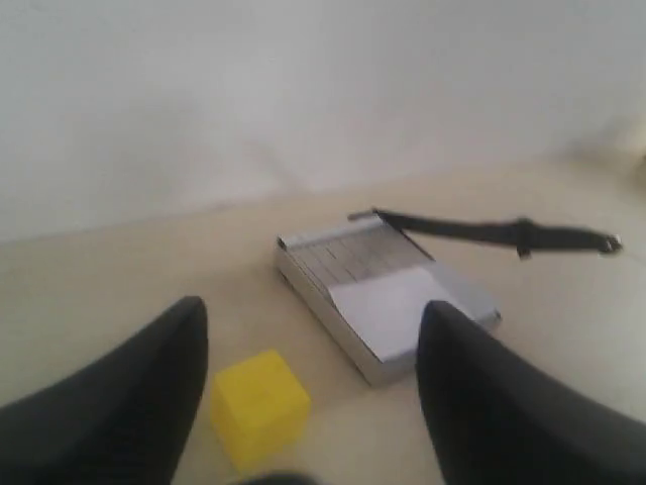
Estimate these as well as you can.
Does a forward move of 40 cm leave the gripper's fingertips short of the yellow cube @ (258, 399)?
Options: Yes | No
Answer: No
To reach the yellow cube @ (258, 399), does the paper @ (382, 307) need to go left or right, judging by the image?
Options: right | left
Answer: left
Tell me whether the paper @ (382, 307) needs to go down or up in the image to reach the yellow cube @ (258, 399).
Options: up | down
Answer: down
